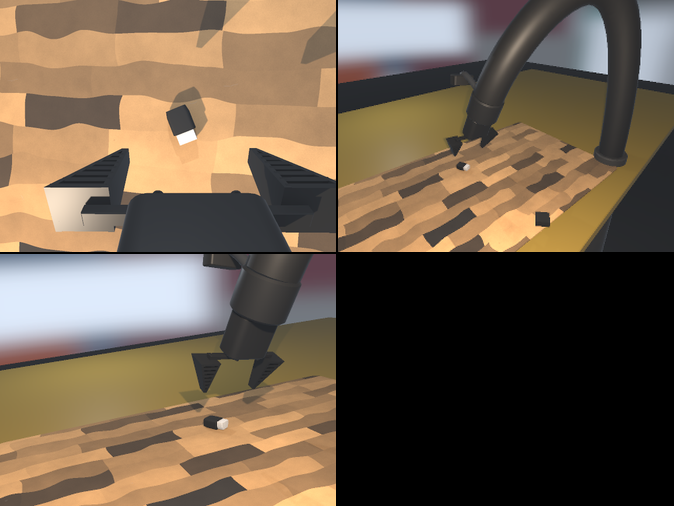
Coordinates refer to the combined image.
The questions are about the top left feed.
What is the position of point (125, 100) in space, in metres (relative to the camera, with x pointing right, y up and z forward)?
(-0.042, 0.025, 0.236)

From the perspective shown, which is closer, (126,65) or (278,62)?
(278,62)

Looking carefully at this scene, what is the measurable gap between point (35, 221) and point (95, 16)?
0.721 feet

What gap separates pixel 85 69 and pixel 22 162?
0.118 metres

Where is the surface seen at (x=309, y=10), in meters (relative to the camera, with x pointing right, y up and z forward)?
(0.123, 0.100, 0.209)

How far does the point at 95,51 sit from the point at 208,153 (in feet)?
0.486

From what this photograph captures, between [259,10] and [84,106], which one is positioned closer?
[259,10]

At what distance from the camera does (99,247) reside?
0.244m

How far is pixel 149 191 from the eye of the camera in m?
0.234

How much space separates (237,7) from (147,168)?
0.171 meters

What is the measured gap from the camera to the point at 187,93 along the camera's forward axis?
227 mm

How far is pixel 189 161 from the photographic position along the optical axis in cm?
22.8

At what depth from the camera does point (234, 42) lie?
0.720 feet

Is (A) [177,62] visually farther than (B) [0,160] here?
No

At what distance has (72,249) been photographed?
24.8 cm

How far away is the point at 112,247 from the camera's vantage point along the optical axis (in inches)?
9.51

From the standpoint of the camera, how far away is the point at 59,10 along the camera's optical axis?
0.245 m

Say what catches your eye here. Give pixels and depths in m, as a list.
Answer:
- plug [181, 124]: 0.214 m
